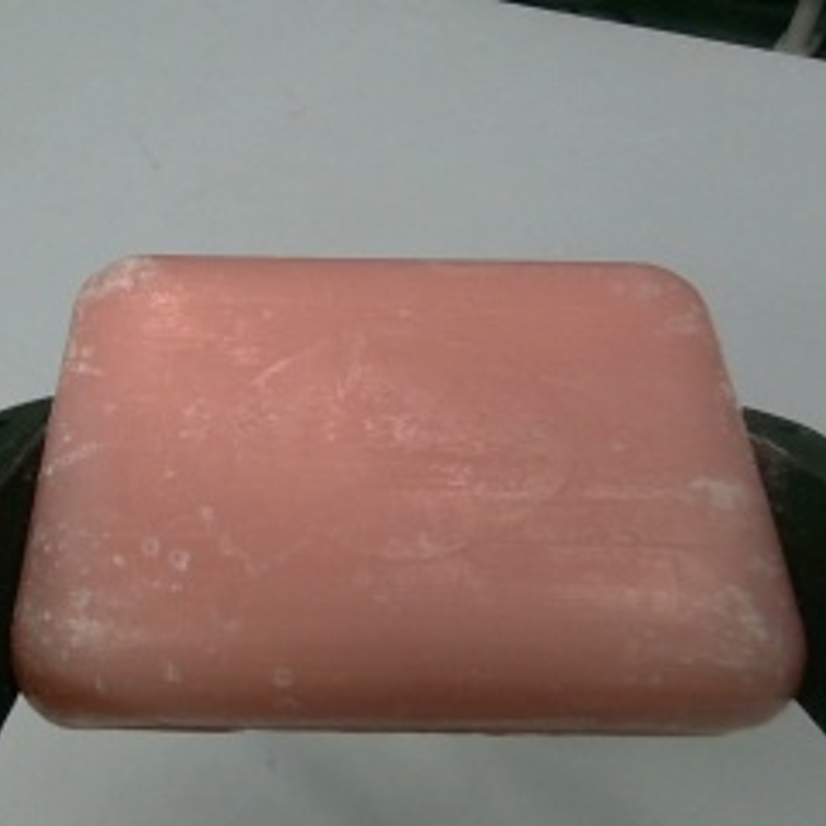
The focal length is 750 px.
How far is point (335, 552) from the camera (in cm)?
6.9
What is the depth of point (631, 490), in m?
0.07
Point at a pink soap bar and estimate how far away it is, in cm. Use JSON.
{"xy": [404, 517], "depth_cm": 7.1}
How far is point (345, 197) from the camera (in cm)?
30.8
